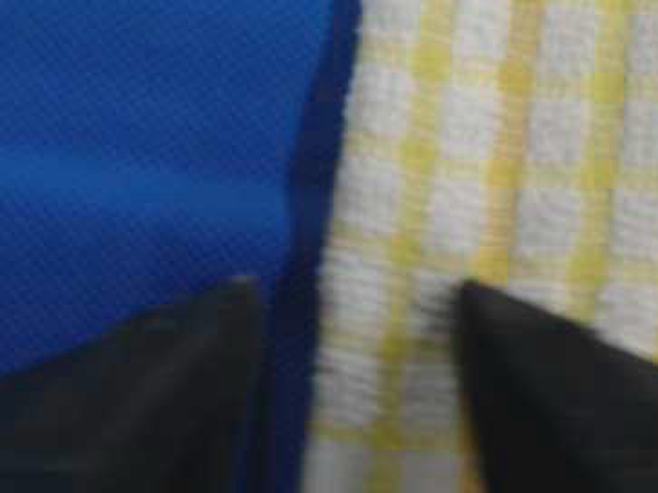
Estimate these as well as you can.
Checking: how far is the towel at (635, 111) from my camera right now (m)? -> 0.163 metres.
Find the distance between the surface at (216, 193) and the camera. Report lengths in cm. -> 15.9 centimetres.
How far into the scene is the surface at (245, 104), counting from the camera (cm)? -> 16.1 centimetres.
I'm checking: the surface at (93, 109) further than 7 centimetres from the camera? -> Yes.
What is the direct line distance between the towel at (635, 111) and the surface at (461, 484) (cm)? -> 5.8 centimetres.
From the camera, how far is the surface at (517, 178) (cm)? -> 16.1 centimetres.
